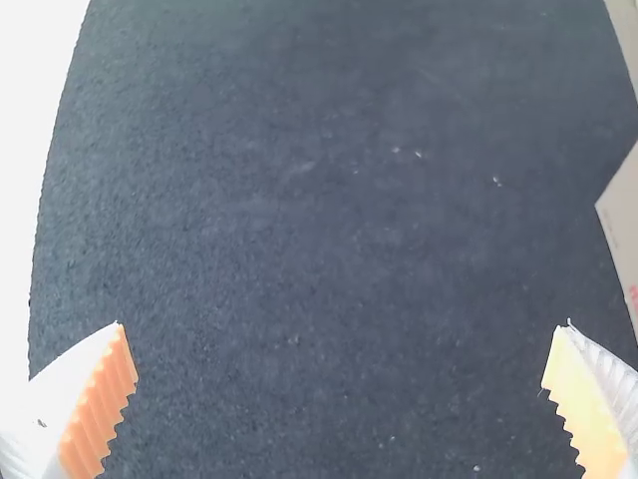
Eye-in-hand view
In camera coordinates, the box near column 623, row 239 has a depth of 34 centimeters.
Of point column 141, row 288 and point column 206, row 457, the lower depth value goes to point column 206, row 457.
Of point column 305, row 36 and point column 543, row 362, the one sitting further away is point column 305, row 36.
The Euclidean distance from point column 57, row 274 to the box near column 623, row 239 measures 41 centimeters.
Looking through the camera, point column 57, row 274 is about 36 centimeters away.
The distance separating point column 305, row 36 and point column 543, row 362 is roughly 33 centimeters.
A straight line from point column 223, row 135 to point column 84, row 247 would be 14 centimeters long.
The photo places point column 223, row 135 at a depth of 41 centimeters.
